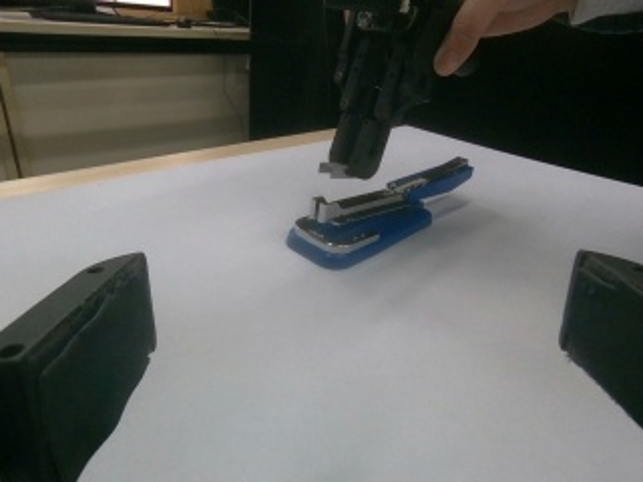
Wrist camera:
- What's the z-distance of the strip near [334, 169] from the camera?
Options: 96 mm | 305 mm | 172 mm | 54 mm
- 305 mm
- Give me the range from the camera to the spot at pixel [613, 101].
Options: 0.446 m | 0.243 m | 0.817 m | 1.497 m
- 0.817 m
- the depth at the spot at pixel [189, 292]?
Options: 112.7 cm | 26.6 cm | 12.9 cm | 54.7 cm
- 26.6 cm
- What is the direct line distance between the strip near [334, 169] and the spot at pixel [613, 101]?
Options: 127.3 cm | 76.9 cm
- 76.9 cm
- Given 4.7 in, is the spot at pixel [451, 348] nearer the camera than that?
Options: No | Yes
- No
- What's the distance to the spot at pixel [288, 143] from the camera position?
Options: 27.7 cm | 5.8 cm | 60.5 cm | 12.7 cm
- 60.5 cm
